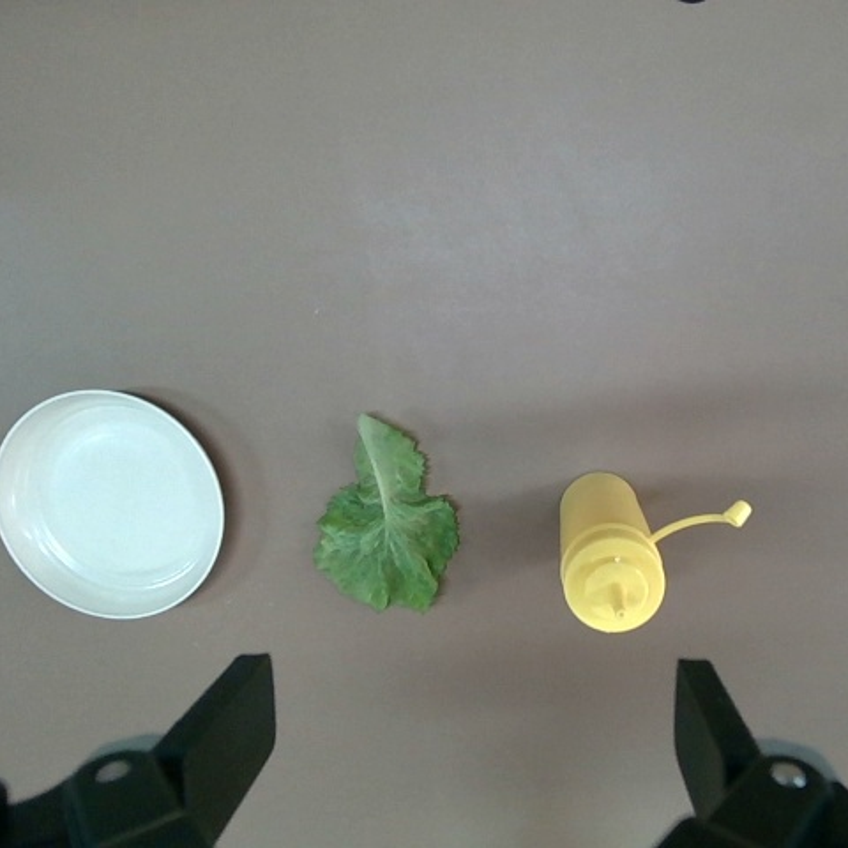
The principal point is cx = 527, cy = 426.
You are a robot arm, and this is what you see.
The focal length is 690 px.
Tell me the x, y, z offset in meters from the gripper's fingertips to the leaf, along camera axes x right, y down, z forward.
[-0.105, 0.030, 0.404]
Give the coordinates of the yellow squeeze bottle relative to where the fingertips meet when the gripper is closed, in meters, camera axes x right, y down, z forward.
[0.061, 0.018, 0.244]
